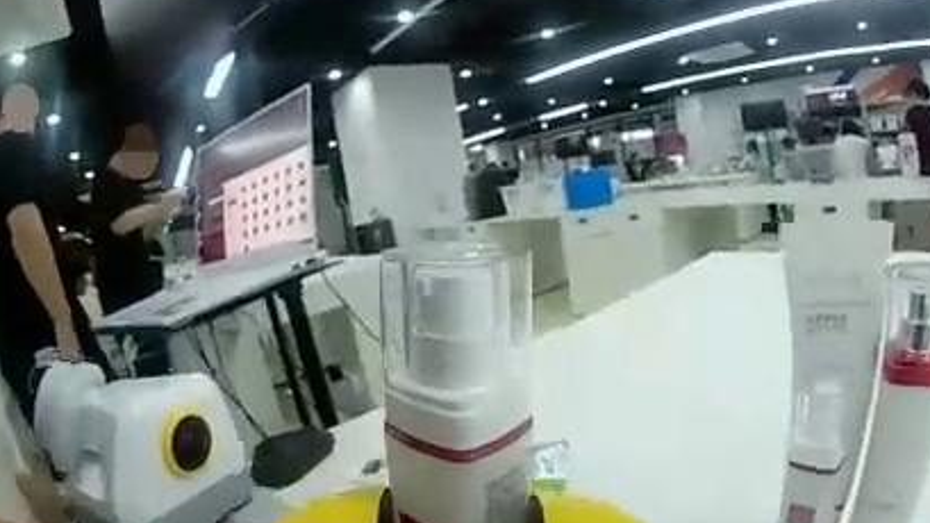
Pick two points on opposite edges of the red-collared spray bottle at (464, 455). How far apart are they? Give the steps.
True span ≈ 3.1 cm
Edges: (387, 455), (526, 455)
Span in the image = 526 - 387 = 139 px
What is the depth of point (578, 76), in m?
5.092
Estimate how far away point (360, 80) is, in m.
4.686
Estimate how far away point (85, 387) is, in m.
0.143
